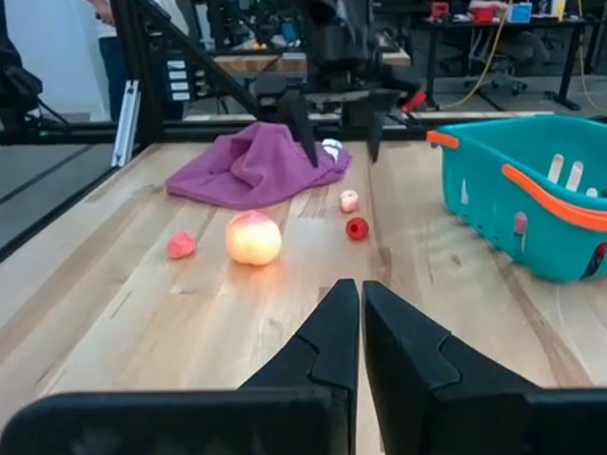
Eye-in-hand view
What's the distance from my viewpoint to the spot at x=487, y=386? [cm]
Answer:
5.7 cm
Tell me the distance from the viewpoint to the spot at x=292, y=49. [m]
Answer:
1.802 m
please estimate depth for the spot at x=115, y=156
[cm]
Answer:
68.5 cm
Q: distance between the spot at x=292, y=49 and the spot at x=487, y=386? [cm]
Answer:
190.9 cm
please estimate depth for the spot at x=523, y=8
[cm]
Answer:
388.2 cm
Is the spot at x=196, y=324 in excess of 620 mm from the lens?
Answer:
nope
